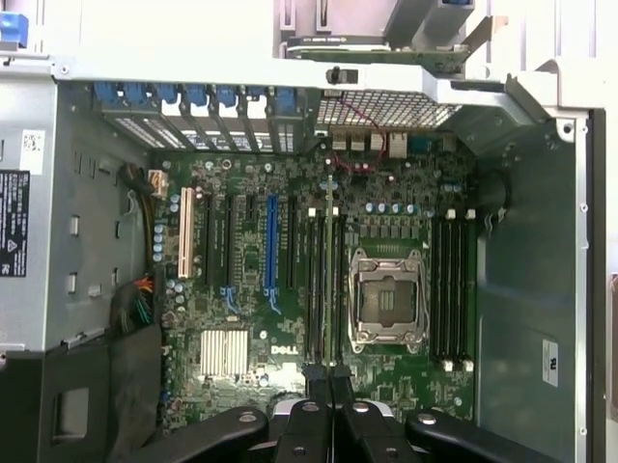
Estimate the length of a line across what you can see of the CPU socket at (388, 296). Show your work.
Real size: about 8.3 cm
Endpoints: (388, 258), (388, 343)
Size in the image = 343 - 258 = 85 px
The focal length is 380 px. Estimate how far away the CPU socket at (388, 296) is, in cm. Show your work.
Distance from the camera = focal length * real size / size in the image = 380 * 8.3 / 85 = 37.1 cm
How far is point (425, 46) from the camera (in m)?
0.403
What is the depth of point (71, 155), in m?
0.246
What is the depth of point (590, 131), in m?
0.238
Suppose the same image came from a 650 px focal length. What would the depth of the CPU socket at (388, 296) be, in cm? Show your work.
Distance from the camera = focal length * real size / size in the image = 650 * 8.3 / 85 = 63.5 cm
